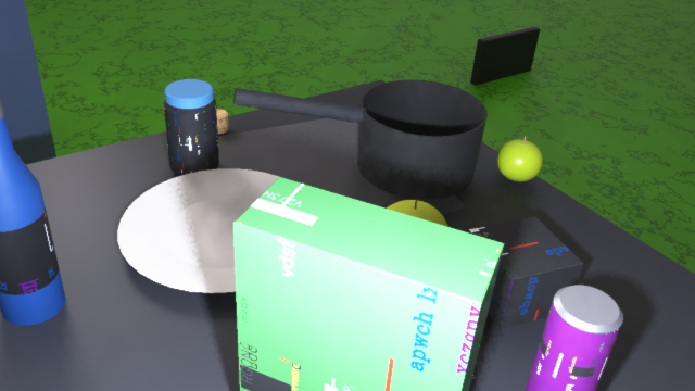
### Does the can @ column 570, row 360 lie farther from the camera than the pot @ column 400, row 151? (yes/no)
No

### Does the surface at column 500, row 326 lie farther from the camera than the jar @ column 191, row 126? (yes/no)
No

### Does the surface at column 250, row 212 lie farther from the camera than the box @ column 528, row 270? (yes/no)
No

